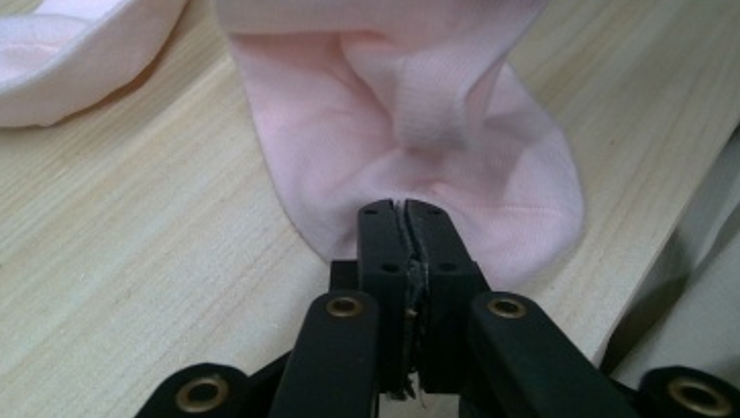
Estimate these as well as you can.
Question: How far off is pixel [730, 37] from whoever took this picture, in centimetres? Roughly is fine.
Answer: 15 cm

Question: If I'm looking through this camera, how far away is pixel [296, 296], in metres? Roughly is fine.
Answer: 0.11 m

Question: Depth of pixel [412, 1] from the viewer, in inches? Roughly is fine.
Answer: 4 in

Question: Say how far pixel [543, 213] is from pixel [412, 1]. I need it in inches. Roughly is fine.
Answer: 2 in

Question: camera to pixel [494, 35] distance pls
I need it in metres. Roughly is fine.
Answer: 0.09 m

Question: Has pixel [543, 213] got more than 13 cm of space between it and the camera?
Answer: No

